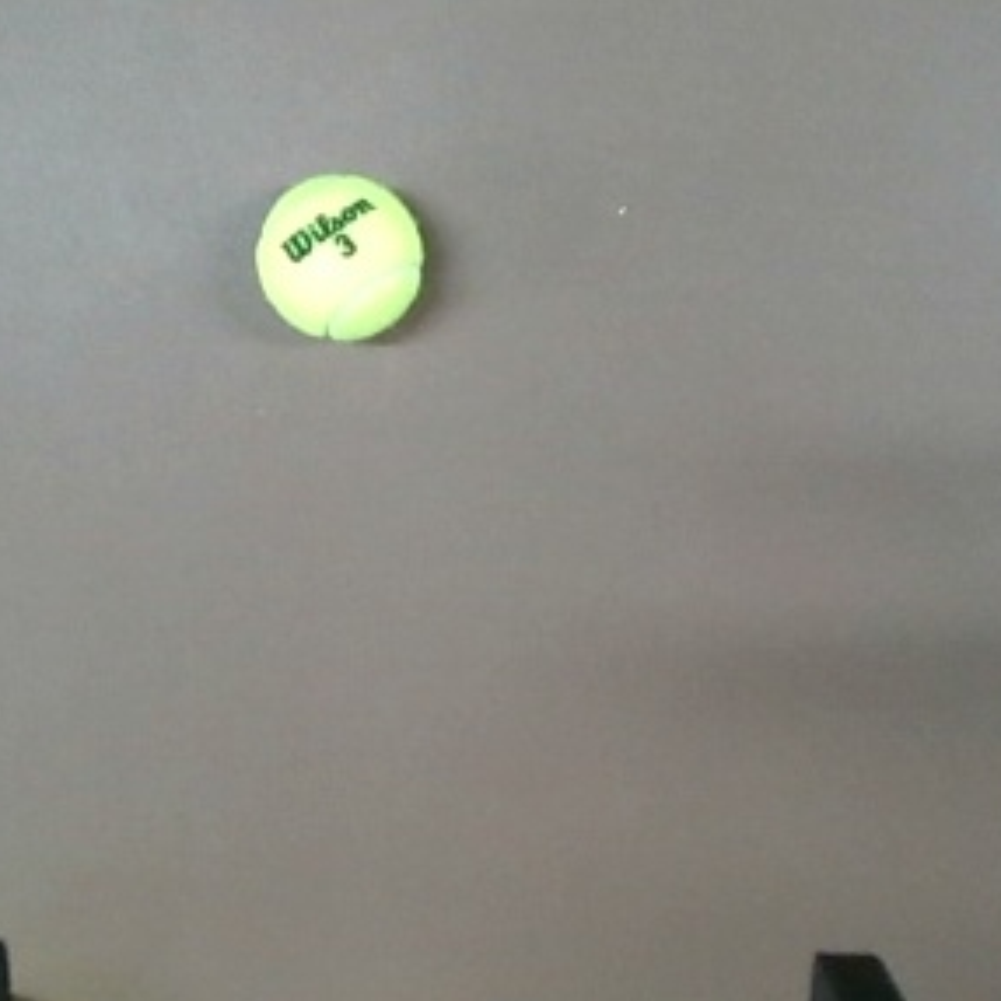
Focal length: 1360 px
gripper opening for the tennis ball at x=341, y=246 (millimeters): 67
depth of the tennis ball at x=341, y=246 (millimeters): 538
